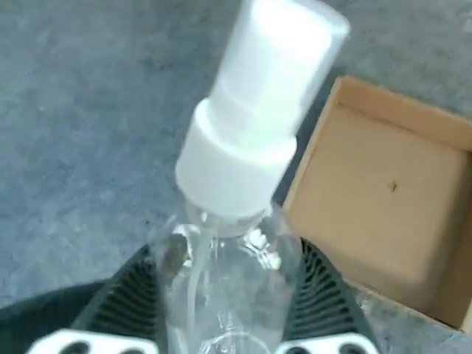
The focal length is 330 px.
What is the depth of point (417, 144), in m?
0.302
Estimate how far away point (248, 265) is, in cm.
10.0
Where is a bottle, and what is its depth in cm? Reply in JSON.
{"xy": [228, 257], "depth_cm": 9.9}
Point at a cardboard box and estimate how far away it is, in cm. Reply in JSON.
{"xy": [379, 195], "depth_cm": 29.5}
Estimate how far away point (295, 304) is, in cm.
9.3
